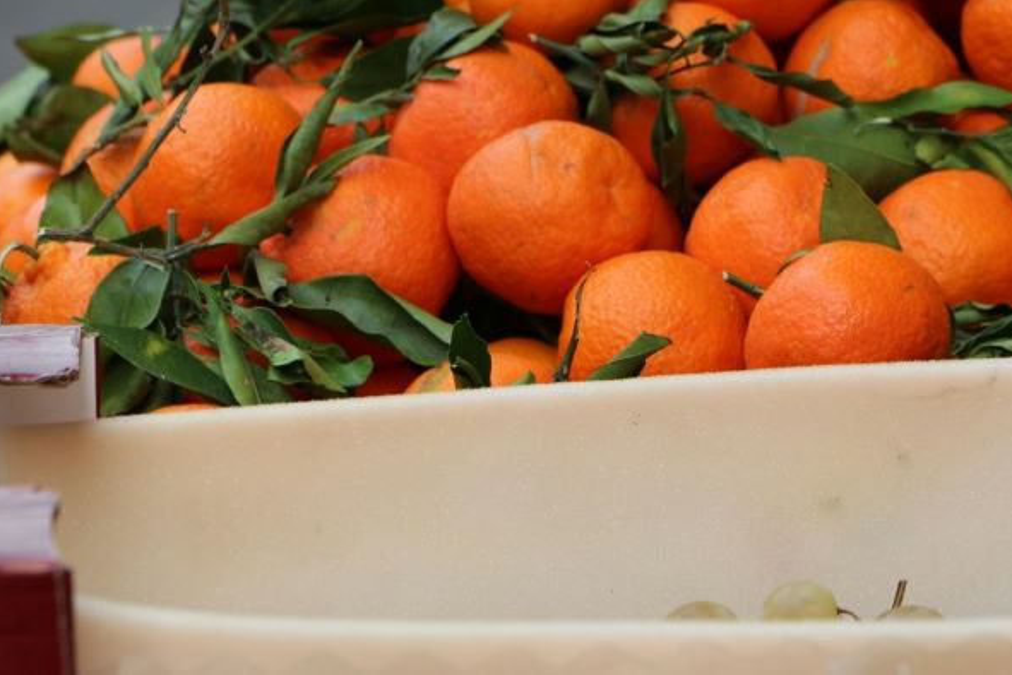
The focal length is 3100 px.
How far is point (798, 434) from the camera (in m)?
1.02
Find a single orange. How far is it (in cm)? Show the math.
Position in the image: (547, 211)
Edges: (458, 252), (637, 167)
Size in pixels = sqrt((637 - 458)^2 + (252 - 167)^2) = 198 px
Real size: about 7.1 cm
Distance from the camera = focal length * real size / size in pixels = 3100 * 7.1 / 198 = 111.2 cm
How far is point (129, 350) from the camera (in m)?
1.06
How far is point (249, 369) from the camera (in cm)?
106.8
